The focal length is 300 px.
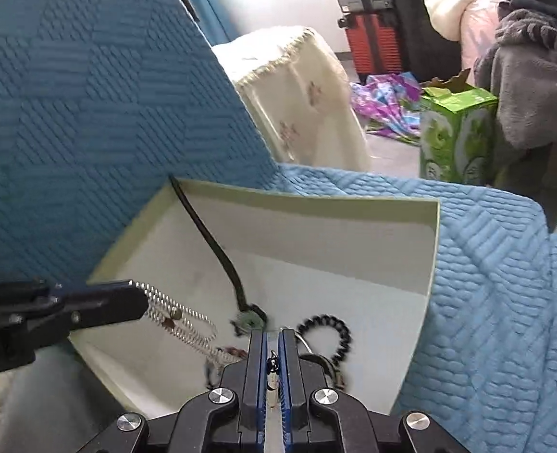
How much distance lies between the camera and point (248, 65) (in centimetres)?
43.1

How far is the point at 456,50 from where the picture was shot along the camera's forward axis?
879 millimetres

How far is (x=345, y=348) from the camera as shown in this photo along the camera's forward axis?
21.3 cm

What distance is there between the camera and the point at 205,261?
1.065 ft

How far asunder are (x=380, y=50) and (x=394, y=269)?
53.99 inches

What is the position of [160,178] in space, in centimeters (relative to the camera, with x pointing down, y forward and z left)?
(-5.0, 27.6, 11.7)

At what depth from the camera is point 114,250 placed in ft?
0.768

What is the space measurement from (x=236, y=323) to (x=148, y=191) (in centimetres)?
15.3

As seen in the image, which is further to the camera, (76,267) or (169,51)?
(169,51)

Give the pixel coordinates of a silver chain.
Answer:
[179, 321]

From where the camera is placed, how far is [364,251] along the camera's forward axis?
21.0 cm

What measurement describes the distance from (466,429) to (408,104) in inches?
47.40

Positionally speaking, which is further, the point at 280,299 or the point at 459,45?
the point at 459,45

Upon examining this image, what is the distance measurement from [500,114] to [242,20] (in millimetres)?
2052

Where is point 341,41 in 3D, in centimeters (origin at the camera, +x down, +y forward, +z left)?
(-133.9, 178.8, -45.5)

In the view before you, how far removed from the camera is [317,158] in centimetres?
62.3

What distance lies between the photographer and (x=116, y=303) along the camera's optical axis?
12.2 cm

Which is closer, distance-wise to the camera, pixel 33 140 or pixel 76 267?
pixel 33 140
